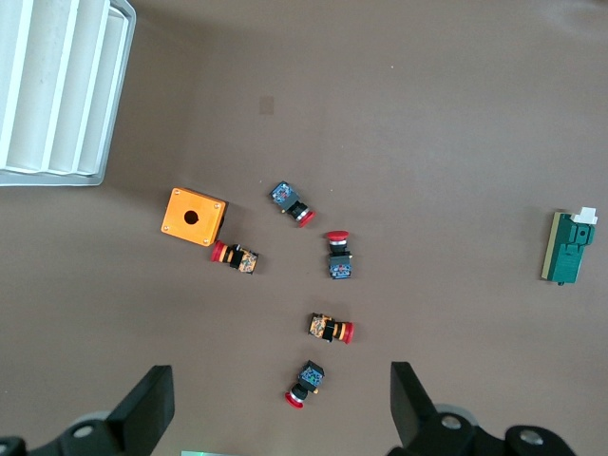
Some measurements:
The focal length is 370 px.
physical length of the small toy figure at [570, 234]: 4.9 inches.
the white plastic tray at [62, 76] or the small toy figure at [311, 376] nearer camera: The white plastic tray.
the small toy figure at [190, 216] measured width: 3.3 inches.
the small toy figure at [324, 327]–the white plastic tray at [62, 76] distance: 20.5 inches.
